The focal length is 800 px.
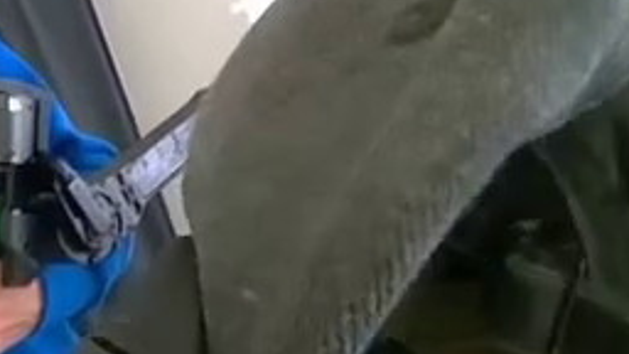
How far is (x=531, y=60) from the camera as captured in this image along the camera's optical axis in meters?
0.09

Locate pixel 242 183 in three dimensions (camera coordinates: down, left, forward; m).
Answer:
(0.001, 0.009, 0.093)

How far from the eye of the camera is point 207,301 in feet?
0.27

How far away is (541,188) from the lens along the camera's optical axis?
0.18 meters

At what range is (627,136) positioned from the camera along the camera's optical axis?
18.2 cm

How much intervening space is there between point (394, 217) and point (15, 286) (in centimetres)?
57.4

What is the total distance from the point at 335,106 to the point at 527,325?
0.335ft

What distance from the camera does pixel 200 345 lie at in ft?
0.24

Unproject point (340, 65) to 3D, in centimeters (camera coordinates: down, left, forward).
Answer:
(-1.3, -0.3, 9.5)

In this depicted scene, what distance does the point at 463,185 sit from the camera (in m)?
0.08

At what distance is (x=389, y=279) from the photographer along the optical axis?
0.257ft

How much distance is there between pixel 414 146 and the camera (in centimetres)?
8.3

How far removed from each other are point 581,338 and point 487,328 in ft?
0.06

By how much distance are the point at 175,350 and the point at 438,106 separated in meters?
0.04

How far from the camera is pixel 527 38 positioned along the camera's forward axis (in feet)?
0.28

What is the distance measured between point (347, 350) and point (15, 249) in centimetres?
56.9

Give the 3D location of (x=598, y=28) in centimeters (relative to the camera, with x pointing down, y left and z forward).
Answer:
(-1.6, -2.8, 8.9)

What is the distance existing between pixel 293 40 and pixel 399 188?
0.093ft
